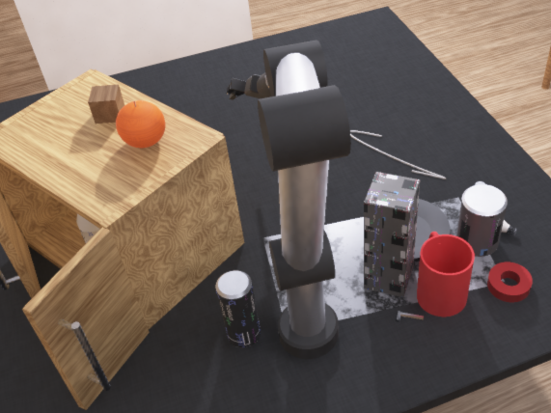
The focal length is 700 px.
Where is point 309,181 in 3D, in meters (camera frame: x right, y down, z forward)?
(0.036, -0.026, 0.745)

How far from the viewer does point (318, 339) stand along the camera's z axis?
106.5 cm

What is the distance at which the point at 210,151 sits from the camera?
108.2 cm

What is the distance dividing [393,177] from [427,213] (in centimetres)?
23.7

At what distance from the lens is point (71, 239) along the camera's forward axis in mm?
1293

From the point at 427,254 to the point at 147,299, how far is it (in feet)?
1.483

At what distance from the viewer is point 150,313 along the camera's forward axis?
113.7cm

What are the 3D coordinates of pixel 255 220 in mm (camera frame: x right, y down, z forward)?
(-37, 26, 1305)

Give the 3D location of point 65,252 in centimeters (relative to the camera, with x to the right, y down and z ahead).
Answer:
(-37.3, 8.2, 127.2)

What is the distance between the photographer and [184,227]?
1.112m

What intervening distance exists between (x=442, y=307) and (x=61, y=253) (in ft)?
2.205

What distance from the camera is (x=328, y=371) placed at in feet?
3.489

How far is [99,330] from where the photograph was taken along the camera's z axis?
3.360 feet

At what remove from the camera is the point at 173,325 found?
45.40 inches

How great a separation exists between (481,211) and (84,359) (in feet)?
2.126

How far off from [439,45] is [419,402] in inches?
81.44

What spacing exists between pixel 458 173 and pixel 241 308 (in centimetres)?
55.5

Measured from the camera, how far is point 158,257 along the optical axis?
3.585 feet
